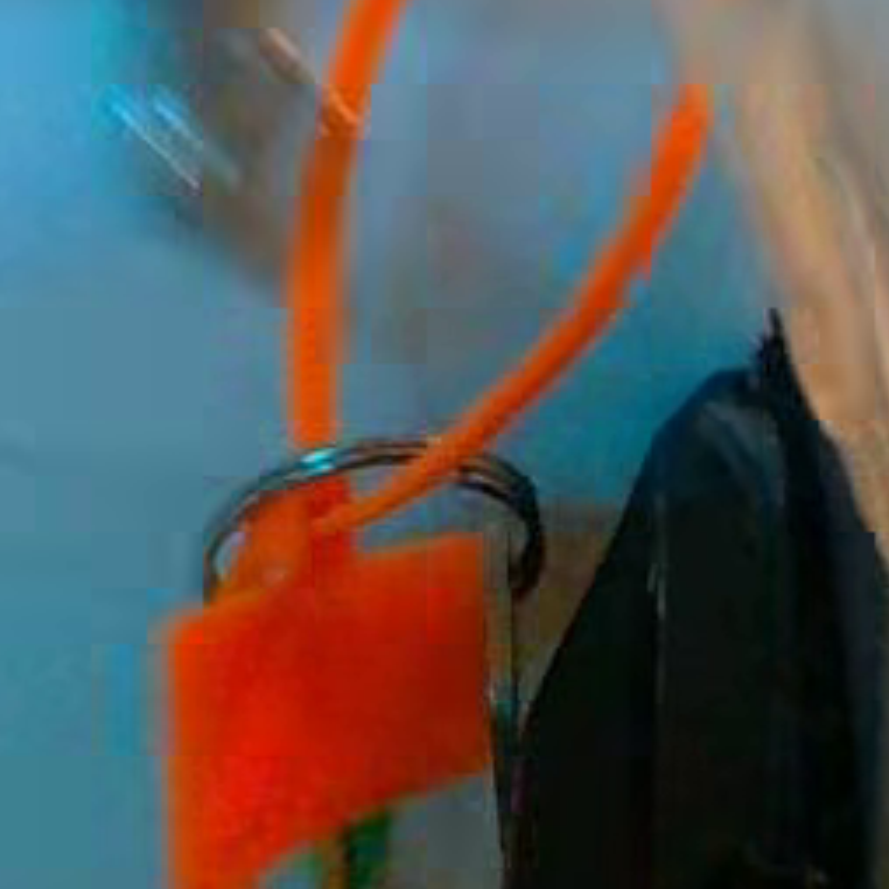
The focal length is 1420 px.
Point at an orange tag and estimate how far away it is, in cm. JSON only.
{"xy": [327, 687], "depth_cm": 8.8}
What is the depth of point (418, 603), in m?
0.090
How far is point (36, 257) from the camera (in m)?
0.092
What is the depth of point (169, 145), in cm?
9.2
